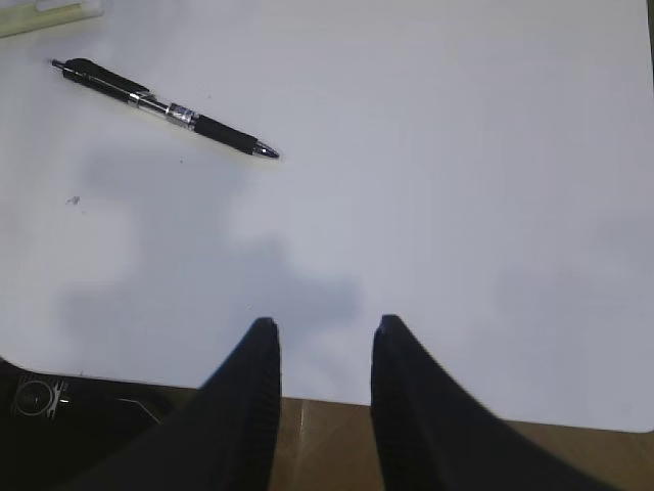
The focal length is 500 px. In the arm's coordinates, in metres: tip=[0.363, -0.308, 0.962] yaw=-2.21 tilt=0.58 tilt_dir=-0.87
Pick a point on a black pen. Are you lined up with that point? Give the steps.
Black pen: pixel (80, 71)
Where the gripper would land: (272, 309)
Error right in the image ≈ -0.115 m
Error up in the image ≈ 0.143 m
Image right, in the arm's axes = (cos(yaw), sin(yaw)) = (cos(-2.21), sin(-2.21)) = (-0.597, -0.803)
Image up, in the arm's axes = (-sin(yaw), cos(yaw)) = (0.803, -0.597)
Move = error right * image right + error up * image up = -0.115 * (-0.597, -0.803) + 0.143 * (0.803, -0.597) = (0.183, 0.007) m
New position = tip + move = (0.363, -0.308) + (0.183, 0.007) = (0.546, -0.301) m
Length of the move = sqrt(0.183^2 + 0.007^2) = 0.183 m
Lined up (within 0.02 m)? 0.183 >= 0.02, so no
